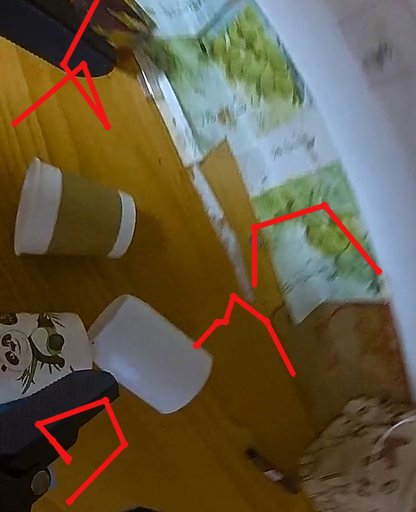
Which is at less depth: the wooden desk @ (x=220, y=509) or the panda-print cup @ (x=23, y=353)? the panda-print cup
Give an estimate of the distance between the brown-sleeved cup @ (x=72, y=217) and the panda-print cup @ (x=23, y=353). 3.8 in
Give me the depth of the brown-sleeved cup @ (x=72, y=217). 9.0 in
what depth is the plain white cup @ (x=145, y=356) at 10.1 in
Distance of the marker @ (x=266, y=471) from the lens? 13.7 in
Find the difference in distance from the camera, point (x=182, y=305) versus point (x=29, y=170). 3.7 in
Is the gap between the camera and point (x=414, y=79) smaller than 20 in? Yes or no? yes
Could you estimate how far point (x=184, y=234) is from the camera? 13.4 in
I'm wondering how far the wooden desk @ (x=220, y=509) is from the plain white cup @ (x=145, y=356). 9.0 in
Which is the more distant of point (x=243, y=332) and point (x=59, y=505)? point (x=243, y=332)
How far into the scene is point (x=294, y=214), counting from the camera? 15.8 in
